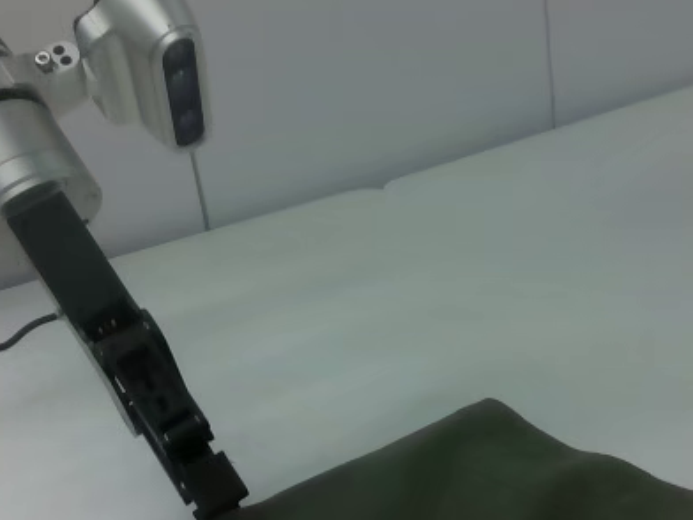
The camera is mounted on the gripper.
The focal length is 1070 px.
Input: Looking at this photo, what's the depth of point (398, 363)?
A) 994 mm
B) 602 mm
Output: B
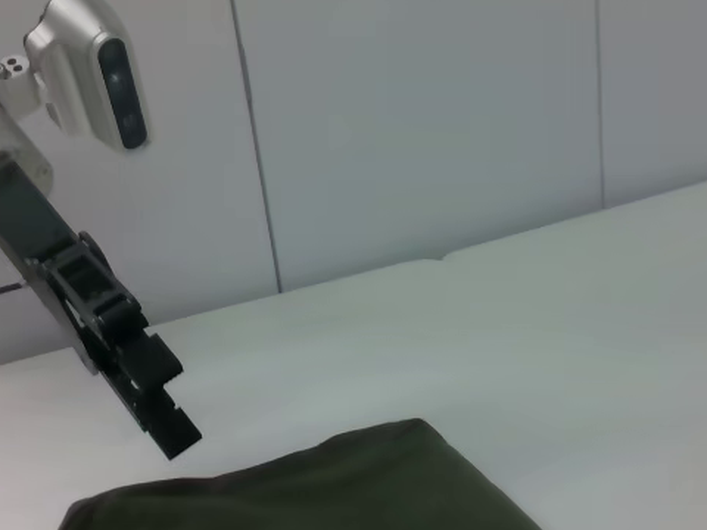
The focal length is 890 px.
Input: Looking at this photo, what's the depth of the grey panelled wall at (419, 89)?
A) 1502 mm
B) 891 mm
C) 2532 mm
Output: B
